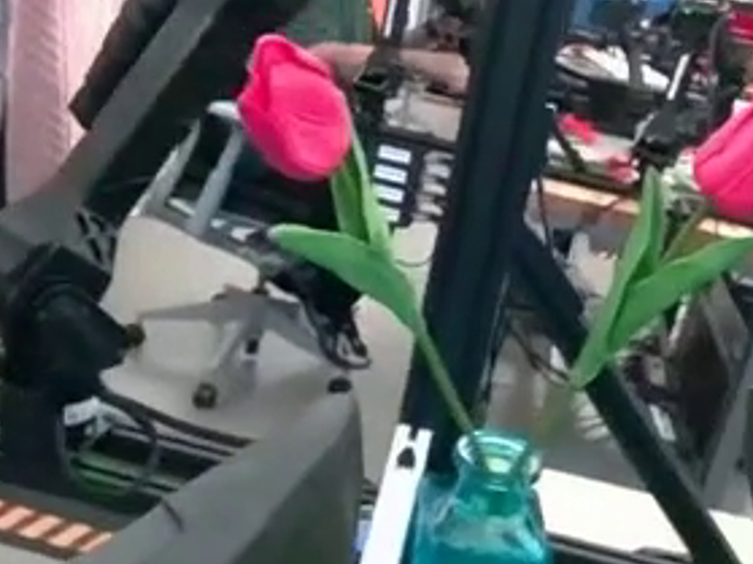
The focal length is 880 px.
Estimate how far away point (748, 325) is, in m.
1.925
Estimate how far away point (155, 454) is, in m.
0.591
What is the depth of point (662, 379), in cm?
246.7
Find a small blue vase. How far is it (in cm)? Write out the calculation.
Pixel: (479, 549)
Edge pixels: (414, 552), (552, 563)
Size in the image = sqrt((552 - 414)^2 + (563 - 552)^2) = 138 px
Actual size ≈ 7.0 cm
Depth = focal length * actual size / size in the image = 880 * 7.0 / 138 = 44.6 cm
